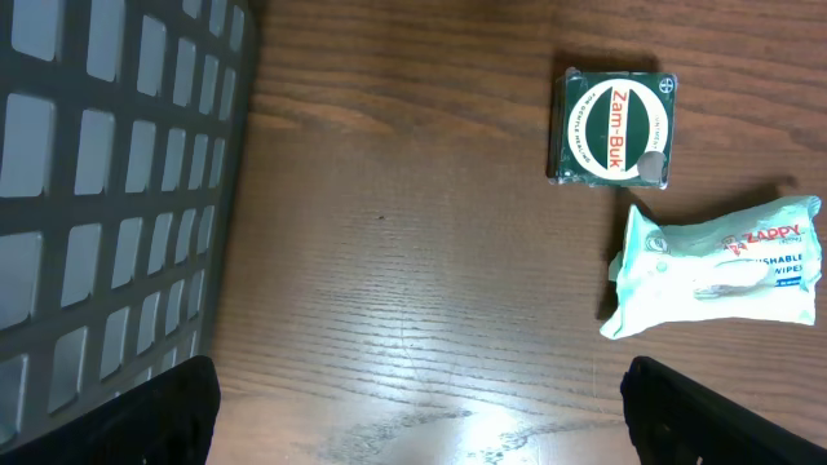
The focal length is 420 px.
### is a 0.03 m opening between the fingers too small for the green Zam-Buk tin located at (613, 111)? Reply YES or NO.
YES

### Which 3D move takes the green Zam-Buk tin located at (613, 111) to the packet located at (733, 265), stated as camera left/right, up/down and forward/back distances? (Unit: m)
right: 0.062 m; down: 0.085 m; back: 0.008 m

